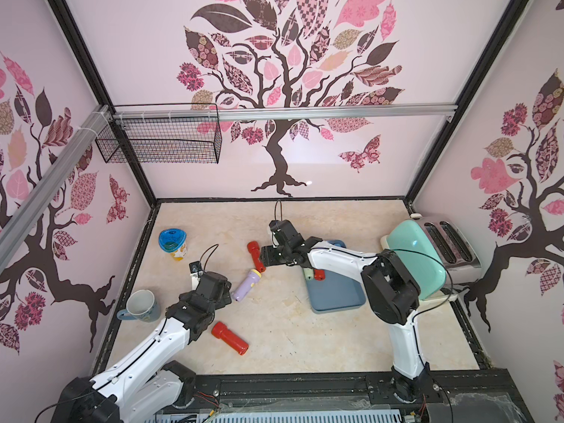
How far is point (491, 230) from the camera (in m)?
0.831
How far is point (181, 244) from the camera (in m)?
0.973
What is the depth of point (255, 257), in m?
1.004
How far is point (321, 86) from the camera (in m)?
0.903
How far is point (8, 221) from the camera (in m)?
0.578
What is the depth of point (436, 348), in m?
0.835
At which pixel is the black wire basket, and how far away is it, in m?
(120, 140), 0.976 m
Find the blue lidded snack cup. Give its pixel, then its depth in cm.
(172, 240), 96.1 cm
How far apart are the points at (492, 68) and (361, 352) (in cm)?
95.1
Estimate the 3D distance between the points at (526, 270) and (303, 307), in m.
0.621
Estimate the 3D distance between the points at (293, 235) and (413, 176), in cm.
75.2
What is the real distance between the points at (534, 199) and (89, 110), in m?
1.292
